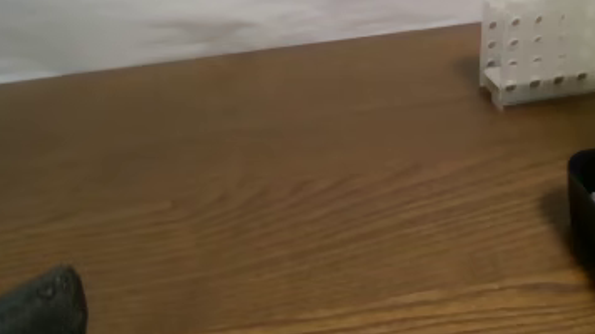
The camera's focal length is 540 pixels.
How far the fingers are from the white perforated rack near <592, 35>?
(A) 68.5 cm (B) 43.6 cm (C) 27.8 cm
(B) 43.6 cm
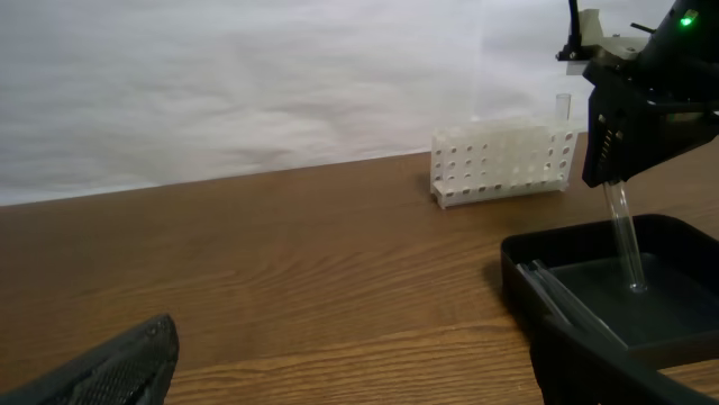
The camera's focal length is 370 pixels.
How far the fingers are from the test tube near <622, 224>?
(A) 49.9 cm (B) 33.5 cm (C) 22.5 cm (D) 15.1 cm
(B) 33.5 cm
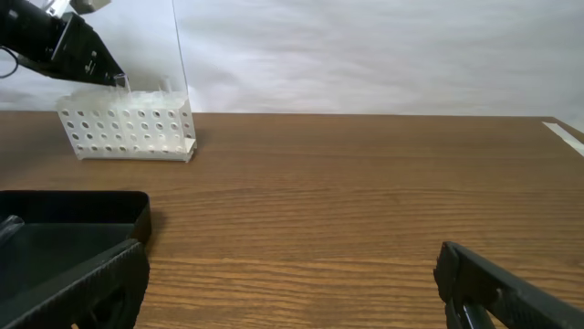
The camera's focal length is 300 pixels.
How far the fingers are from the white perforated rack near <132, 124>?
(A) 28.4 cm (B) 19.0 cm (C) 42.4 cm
(C) 42.4 cm
